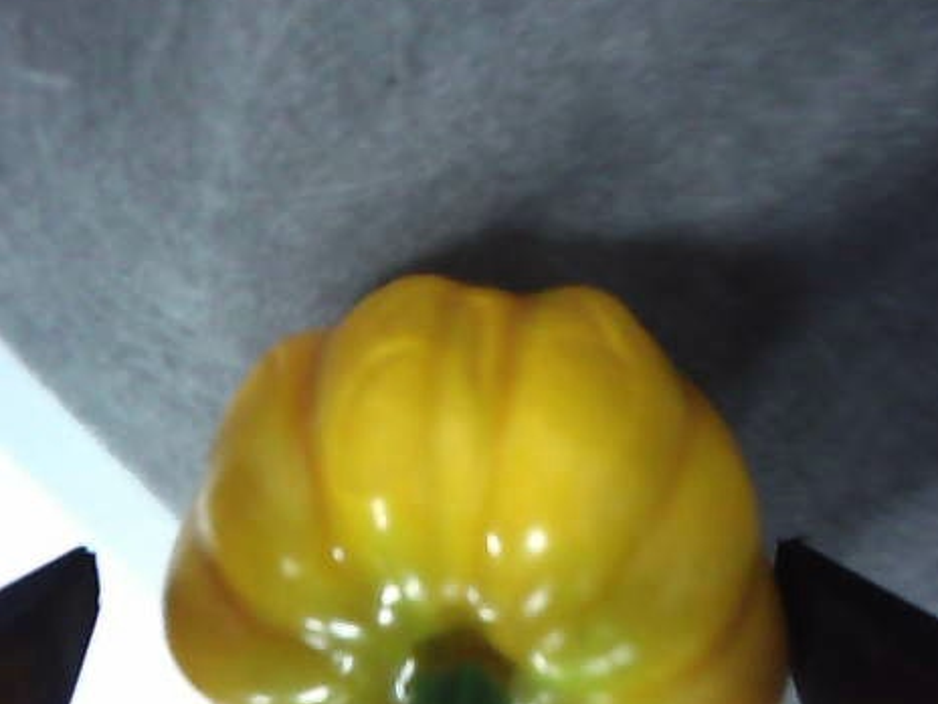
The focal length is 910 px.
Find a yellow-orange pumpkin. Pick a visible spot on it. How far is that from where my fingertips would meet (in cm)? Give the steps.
Where the fingertips would meet: pixel (442, 574), depth ≈ 12.3 cm
Yellow-orange pumpkin: pixel (480, 539), depth ≈ 9.8 cm
Forward = object depth − fingertip depth = 9.8 − 12.3 = -2.5 cm
Right of the fingertips ≈ 0.4 cm
Down from the fingertips ≈ -1.0 cm
Total distance = √(forward² + right² + down²) = √((-2.5)² + 0.4² + (-1.0)²) = 2.7 cm
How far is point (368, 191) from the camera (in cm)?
14.3
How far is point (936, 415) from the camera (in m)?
0.139
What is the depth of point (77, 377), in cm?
16.6
